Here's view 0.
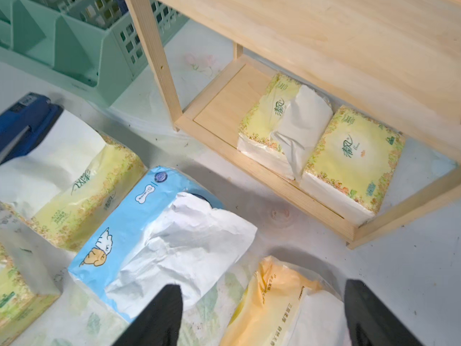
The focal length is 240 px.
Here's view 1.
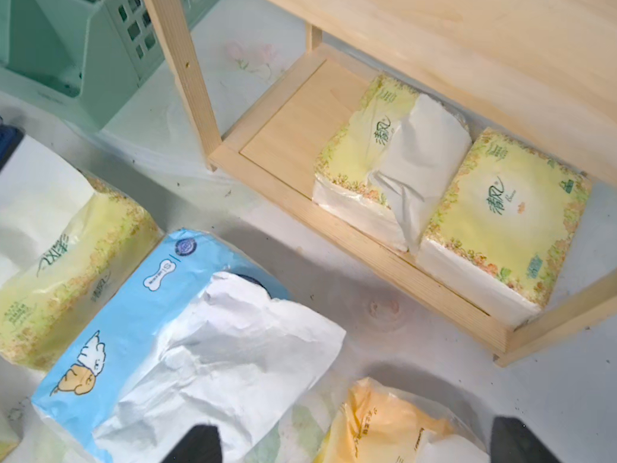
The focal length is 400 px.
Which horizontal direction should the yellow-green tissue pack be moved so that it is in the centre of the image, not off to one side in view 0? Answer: right
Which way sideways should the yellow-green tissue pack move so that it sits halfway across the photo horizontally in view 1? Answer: right
